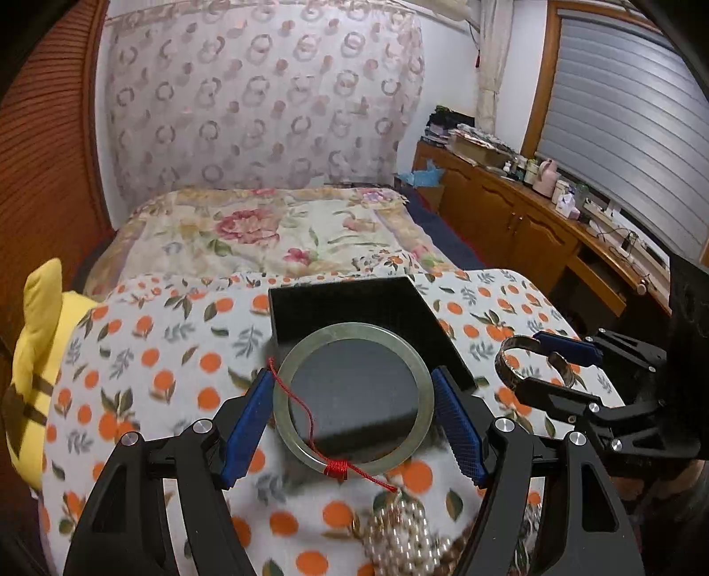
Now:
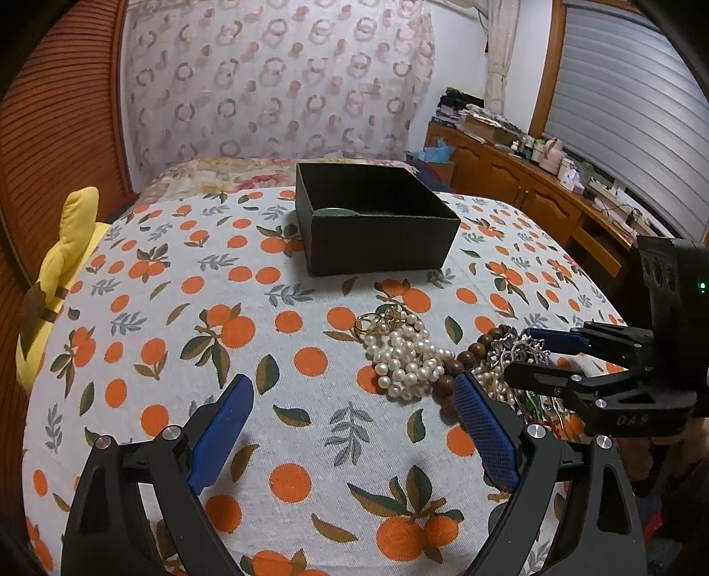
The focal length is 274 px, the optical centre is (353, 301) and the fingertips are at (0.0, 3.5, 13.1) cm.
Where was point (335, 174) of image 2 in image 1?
[315, 292]
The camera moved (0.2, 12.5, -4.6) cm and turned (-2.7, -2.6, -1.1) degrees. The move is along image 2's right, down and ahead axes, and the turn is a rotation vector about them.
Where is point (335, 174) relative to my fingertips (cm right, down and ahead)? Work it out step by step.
In image 1: (315, 292)
Lens distortion: too large to triangulate
Estimated depth ≈ 27.9 cm
Right of the camera ≈ -2.0 cm
Down from the camera ≈ -14.1 cm
Offset = (right, down, depth) − fingertips = (-2.0, -14.1, 27.9) − (0.0, 3.5, 13.1) = (-2.0, -17.6, 14.8) cm
Between the fingers? no
